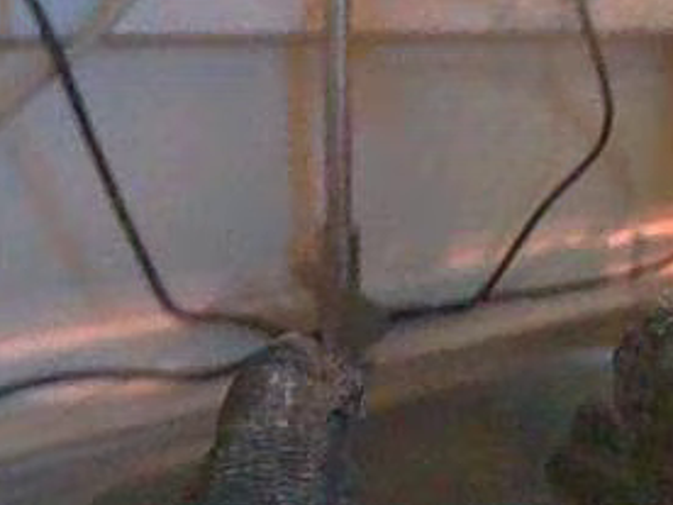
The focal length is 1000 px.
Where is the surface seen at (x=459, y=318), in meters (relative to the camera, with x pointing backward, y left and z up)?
(-0.699, -0.088, -0.048)

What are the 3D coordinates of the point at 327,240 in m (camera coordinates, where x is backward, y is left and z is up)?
(-0.595, 0.004, 0.006)

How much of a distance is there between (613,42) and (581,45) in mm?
36

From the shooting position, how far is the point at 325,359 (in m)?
0.096

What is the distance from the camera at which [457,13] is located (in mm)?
646

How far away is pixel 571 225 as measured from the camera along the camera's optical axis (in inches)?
30.70

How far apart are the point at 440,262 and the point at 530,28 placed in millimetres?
177

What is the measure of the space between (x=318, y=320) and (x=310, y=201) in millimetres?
88

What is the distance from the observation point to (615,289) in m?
0.762

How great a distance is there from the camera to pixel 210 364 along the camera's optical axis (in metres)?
0.599

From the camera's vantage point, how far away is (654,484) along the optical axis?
0.278 ft

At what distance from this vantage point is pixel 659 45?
2.574 feet

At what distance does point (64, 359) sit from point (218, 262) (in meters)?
0.106

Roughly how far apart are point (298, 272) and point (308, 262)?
0.010m

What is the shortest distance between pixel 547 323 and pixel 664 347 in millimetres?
611

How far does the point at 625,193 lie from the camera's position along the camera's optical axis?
2.643 ft

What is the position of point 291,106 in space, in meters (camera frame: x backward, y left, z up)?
(-0.607, 0.026, 0.087)

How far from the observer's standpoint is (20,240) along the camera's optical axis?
0.539 meters
